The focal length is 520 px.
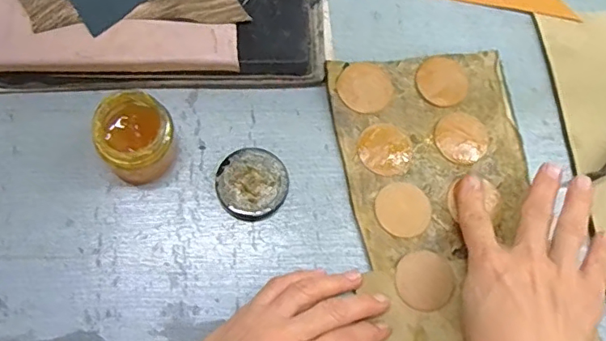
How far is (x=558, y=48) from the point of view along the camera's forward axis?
0.506 m

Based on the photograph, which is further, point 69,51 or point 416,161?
point 416,161

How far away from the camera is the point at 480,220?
0.413m

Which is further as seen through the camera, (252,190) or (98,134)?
(252,190)

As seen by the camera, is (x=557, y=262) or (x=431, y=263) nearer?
(x=557, y=262)

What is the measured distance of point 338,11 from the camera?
485 millimetres

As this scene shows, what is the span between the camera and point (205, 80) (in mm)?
431

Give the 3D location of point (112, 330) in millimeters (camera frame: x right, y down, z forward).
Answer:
(-145, 121, 384)

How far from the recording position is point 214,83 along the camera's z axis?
0.434 m

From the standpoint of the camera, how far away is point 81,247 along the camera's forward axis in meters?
0.398

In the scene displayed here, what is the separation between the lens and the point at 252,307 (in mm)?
379

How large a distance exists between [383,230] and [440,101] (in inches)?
4.93

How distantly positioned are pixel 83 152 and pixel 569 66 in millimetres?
439

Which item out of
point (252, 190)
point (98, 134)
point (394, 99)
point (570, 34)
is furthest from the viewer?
point (570, 34)

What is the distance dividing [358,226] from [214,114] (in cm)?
15.3

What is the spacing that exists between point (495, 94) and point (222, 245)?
272 millimetres

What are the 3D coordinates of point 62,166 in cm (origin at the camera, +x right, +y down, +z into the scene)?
(-20.0, -0.3, 41.4)

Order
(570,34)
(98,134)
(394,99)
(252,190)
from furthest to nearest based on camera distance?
1. (570,34)
2. (394,99)
3. (252,190)
4. (98,134)

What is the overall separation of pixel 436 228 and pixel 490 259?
66 mm

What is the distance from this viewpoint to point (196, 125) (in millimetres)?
438

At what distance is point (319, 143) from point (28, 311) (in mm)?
267

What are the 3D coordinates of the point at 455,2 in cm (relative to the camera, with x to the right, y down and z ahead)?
(14.2, -15.9, 50.6)

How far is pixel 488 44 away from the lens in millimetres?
496
